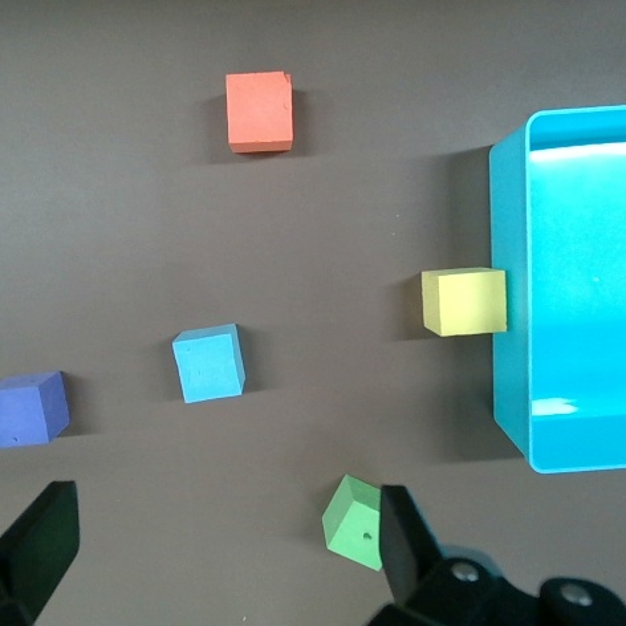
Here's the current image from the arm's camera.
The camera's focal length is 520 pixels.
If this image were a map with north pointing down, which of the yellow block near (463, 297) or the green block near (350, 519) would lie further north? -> the green block
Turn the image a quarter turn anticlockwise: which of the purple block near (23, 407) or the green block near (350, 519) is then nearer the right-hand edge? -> the green block
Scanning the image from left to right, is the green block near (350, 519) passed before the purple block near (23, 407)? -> no
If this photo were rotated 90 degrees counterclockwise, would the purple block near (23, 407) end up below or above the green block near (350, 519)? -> below
